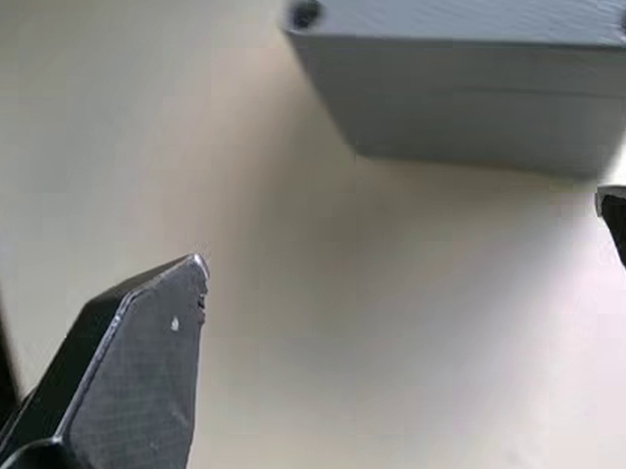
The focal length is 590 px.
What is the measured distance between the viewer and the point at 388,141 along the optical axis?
0.163 m

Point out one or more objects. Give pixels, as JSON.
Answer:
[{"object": "box", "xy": [475, 112]}]

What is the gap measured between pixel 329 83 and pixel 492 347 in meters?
0.078

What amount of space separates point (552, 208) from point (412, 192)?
3.9 cm

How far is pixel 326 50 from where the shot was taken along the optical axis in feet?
0.410

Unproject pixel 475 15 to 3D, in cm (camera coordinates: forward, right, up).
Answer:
(10.9, 3.1, 4.2)

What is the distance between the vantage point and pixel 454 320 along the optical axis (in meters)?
0.155

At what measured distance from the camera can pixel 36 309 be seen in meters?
0.200

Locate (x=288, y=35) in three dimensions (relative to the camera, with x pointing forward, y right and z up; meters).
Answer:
(0.122, -0.005, 0.042)

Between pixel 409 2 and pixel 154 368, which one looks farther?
pixel 409 2

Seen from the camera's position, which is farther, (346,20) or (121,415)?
(346,20)

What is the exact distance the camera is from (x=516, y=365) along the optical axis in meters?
0.147

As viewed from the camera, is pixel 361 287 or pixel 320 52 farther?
pixel 361 287

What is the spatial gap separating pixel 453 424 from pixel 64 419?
0.108 meters

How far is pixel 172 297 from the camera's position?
92 mm

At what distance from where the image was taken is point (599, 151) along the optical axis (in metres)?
0.141

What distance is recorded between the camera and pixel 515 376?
5.76 inches

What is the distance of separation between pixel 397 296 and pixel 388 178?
0.035 meters
